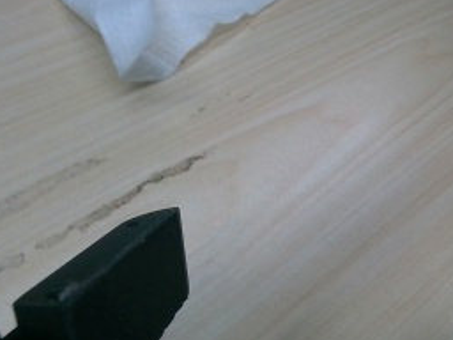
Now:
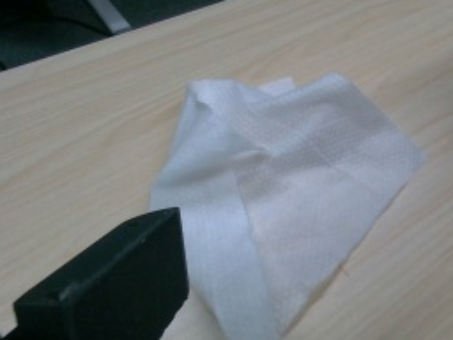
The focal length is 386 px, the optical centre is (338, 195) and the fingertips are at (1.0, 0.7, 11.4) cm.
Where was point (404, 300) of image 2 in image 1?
[309, 47]
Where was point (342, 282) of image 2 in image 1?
[247, 34]
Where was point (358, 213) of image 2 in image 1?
out of view
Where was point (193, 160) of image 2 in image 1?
out of view
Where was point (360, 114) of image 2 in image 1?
out of view
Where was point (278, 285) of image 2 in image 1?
[174, 25]
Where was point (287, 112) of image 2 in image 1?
out of view
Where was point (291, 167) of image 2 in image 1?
out of view
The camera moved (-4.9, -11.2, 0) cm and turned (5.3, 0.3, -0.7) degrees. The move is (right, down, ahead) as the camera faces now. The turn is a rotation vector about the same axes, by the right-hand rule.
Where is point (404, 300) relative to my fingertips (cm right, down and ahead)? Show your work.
Match in image 1: (309, 47)
Lens distortion: small
Without the rotation = (309, 47) rotated by (-5.3, -0.3, 0.7) degrees = (309, 86)
Parallax in y = 86 - 300 = -214 px
Pixels from centre = 86 - 195 = -109 px
Depth = (focal length * move down - pixels from centre * move ahead) / parallax = (386 * (-11.2) - (-109) * 0) / (-214) = (-4323.2 - 0) / (-214) = -4323.2 / (-214) = 20.2 cm
Right of the camera = (x - centre x) * depth / focal length = (404 - 338) * 20.2 / 386 = 3.5 cm
Down from the camera = (y - centre y) * depth / focal length = (300 - 195) * 20.2 / 386 = 5.5 cm
From the fingertips = (right, down, depth) - fingertips = (3.5, 5.5, 20.2) - (1.0, 0.7, 11.4) = (2.5, 4.8, 8.8) cm
Between the fingers? no
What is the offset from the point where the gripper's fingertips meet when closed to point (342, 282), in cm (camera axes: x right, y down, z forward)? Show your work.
Match in image 1: (247, 34)
Lens distortion: small
Without the rotation = (247, 34) rotated by (-5.3, -0.3, 0.7) degrees = (250, 73)
Parallax in y = 73 - 282 = -209 px
Pixels from centre = 73 - 195 = -122 px
Depth = (focal length * move down - pixels from centre * move ahead) / parallax = (386 * (-11.2) - (-122) * 0) / (-209) = (-4323.2 - 0) / (-209) = -4323.2 / (-209) = 20.7 cm
Right of the camera = (x - centre x) * depth / focal length = (342 - 338) * 20.7 / 386 = 0.2 cm
Down from the camera = (y - centre y) * depth / focal length = (282 - 195) * 20.7 / 386 = 4.7 cm
From the fingertips = (right, down, depth) - fingertips = (0.2, 4.7, 20.7) - (1.0, 0.7, 11.4) = (-0.8, 4.0, 9.3) cm
Between the fingers? no
